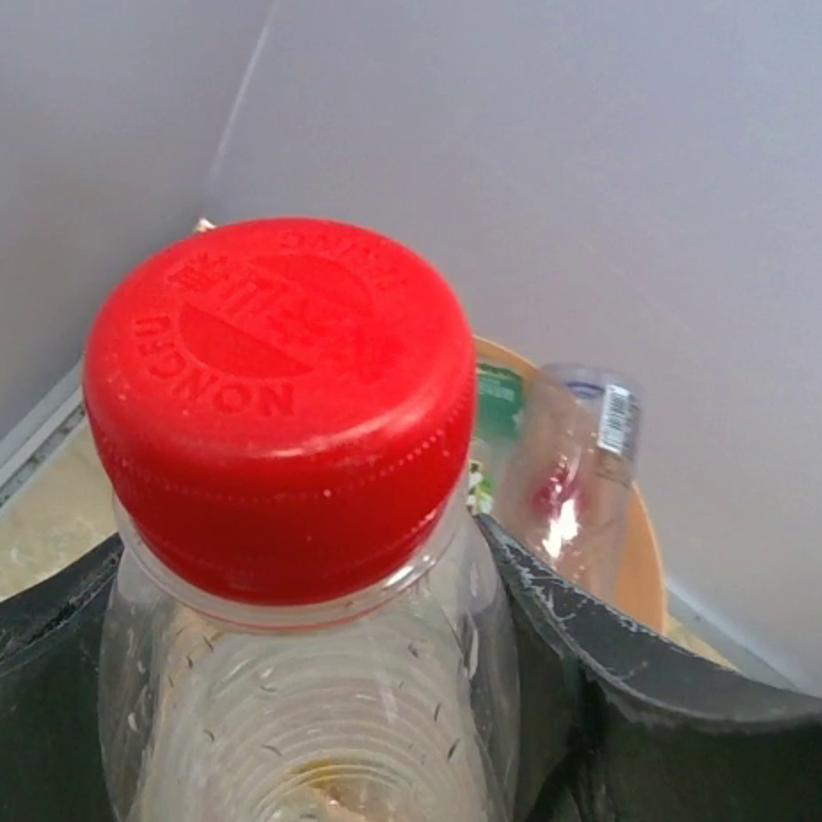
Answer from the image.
If a person looks straight into the lens, is the red cap at column 283, row 341 on their left side relative to the bottle at column 570, row 471?
Answer:
no
A curtain drawn sideways across the camera's view hides the red cap at column 283, row 341 sooner than the bottle at column 570, row 471. Was it drawn from the right or left?
Answer:
left
After turning the picture upside down, would the red cap at column 283, row 341 end up nearer the bottom edge than the bottle at column 570, row 471?
Answer:
yes
If the camera's near clipping plane were pushed steadily outward, which of the bottle at column 570, row 471 or the red cap at column 283, row 341 would get clipped first?
Answer:
the red cap
